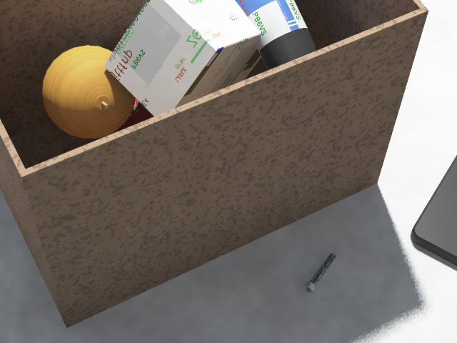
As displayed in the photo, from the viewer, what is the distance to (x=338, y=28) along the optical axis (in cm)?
74.9

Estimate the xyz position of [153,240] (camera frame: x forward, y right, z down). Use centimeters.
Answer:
(68.4, -5.7, 5.2)

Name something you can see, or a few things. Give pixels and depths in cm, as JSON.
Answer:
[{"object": "box", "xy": [184, 51], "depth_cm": 65.1}]

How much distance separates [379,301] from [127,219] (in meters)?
0.23

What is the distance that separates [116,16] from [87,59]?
0.298 ft

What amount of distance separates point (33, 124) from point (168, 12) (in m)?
0.23

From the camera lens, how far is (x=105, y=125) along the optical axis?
2.312 ft

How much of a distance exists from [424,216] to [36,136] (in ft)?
1.16

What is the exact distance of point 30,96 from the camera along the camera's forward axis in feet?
2.60

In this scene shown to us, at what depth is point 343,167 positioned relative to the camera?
0.75 metres

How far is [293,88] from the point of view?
2.023ft

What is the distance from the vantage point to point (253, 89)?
0.59m

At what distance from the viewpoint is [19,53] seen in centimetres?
74.6

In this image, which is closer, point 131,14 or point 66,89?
point 66,89

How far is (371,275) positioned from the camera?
757 millimetres

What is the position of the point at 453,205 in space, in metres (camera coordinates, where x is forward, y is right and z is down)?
(0.784, 0.196, 0.029)

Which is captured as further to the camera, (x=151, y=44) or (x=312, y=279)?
(x=312, y=279)
